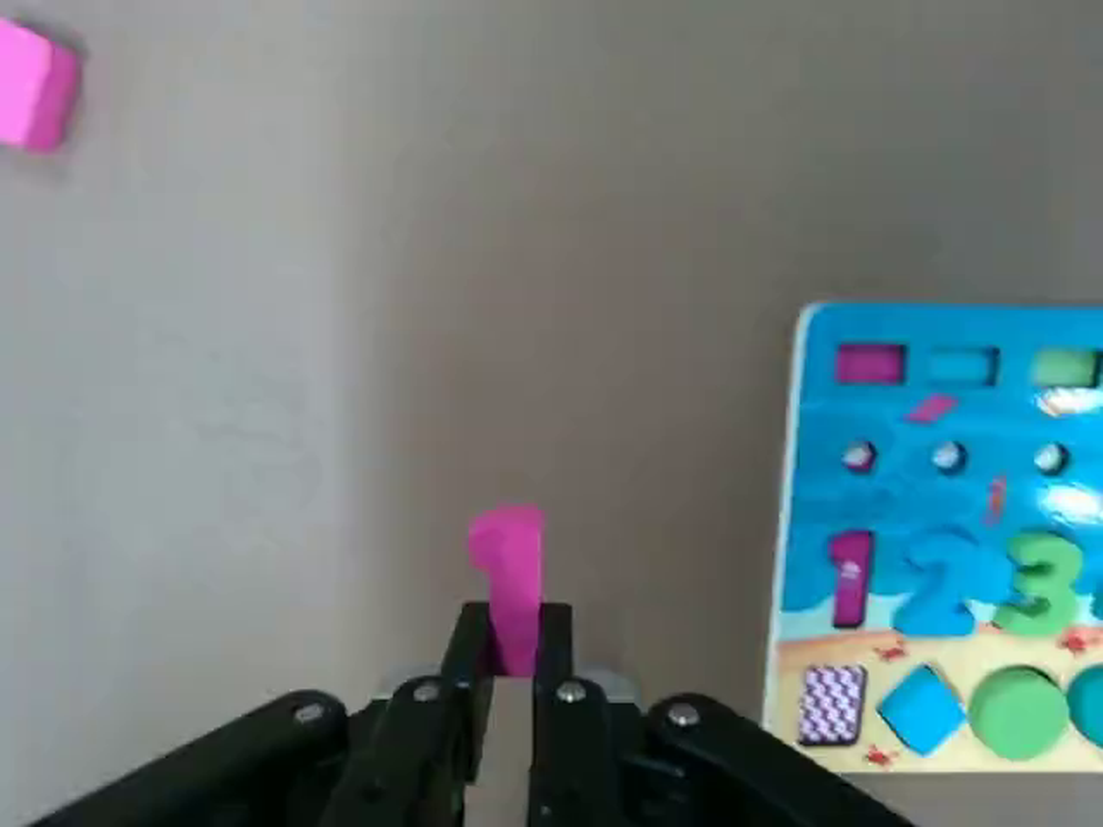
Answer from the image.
Reading the picture like a line of English text, which of the digit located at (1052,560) or the pink block located at (40,69) would you reach first?
=> The pink block.
If this photo were flipped top-to-bottom, would the square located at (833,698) be to the right or left of the digit?
=> Left.
Which side should I shove the square from, left or right, so it slides out of the frame across the closer side edge?
=> Left.
Does a band rising from the image's bottom edge touch the pink block located at (40,69) before it touches the digit?
=> No.
Which has less clearance from the photo's bottom edge, the square or the digit?
=> The square.
